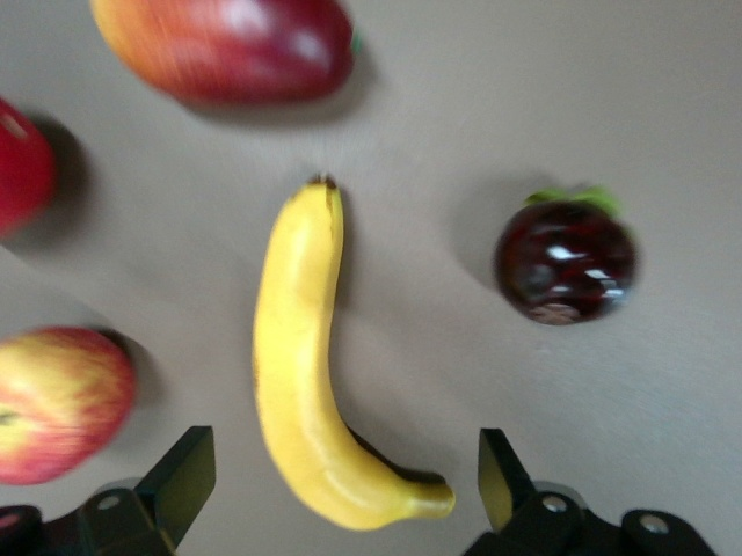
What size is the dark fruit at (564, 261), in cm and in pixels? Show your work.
Physical size ≈ 5.8 cm
Edge pixels: (494, 261), (635, 261)
Size in the image = 635 - 494 = 141 px
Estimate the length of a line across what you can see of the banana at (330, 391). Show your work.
Physical size ≈ 16.2 cm
Edge pixels: (271, 235), (381, 526)
Size in the image = √((381 - 271)² + (526 - 235)²) = 311 px
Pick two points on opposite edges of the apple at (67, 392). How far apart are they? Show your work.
Physical size ≈ 7.3 cm
Edge pixels: (67, 327), (67, 472)
Size in the image = 472 - 327 = 145 px
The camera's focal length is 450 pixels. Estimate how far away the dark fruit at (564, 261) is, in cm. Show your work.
Distance = focal length · physical size / size in the image = 450 · 5.8 / 141 = 18.5 cm
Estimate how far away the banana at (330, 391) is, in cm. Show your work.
Distance = focal length · physical size / size in the image = 450 · 16.2 / 311 = 23.4 cm
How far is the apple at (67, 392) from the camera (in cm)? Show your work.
Distance = focal length · physical size / size in the image = 450 · 7.3 / 145 = 22.7 cm
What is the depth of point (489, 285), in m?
0.241
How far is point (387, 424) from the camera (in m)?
0.257
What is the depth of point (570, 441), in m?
0.249
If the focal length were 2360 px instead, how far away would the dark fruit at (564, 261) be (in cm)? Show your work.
Distance = focal length · physical size / size in the image = 2360 · 5.8 / 141 = 97.1 cm
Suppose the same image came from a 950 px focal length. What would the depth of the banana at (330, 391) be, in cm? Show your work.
Distance = focal length · physical size / size in the image = 950 · 16.2 / 311 = 49.5 cm
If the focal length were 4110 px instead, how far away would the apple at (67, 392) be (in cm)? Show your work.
Distance = focal length · physical size / size in the image = 4110 · 7.3 / 145 = 206.9 cm
